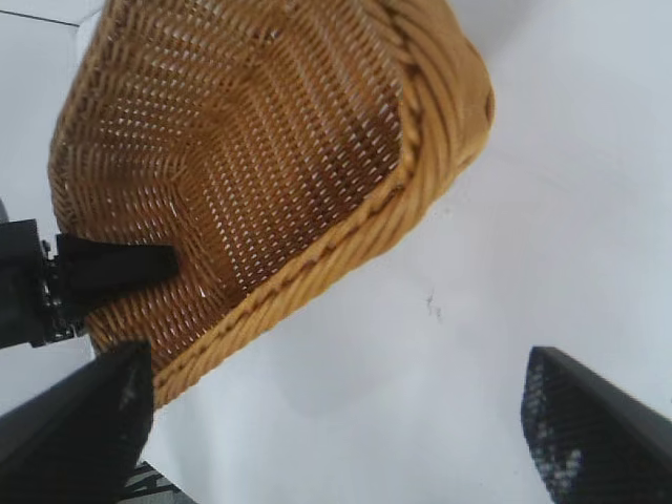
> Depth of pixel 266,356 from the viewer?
41.6 centimetres
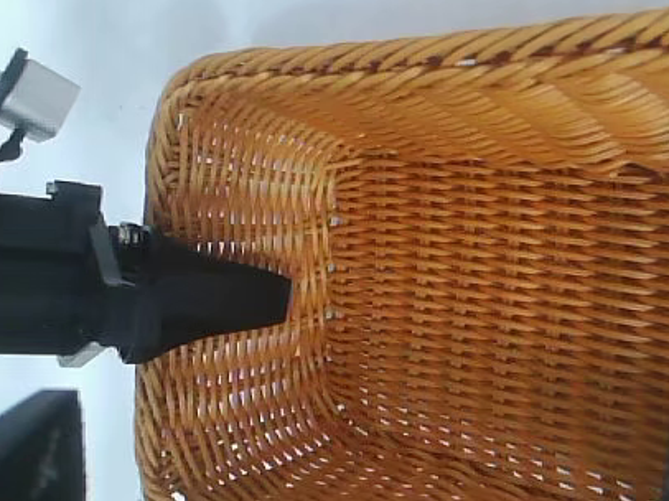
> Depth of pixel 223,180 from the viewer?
34.3 centimetres
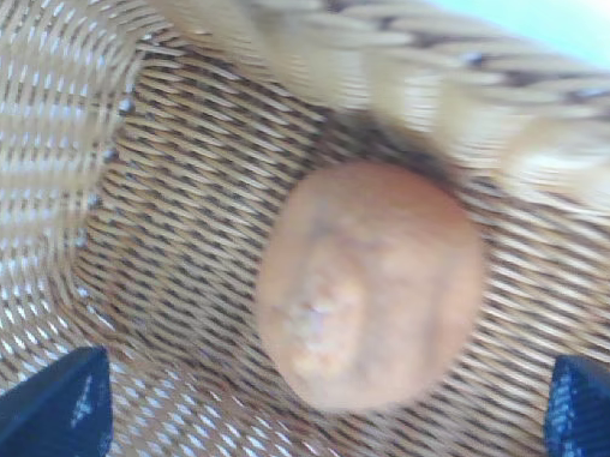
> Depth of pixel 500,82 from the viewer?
14.0 centimetres
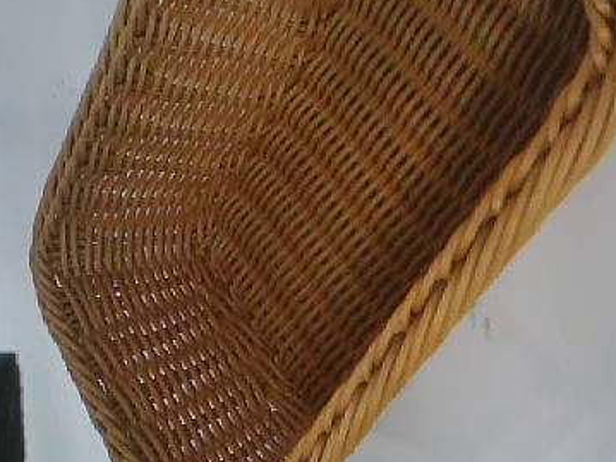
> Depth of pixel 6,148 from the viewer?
58.3 centimetres
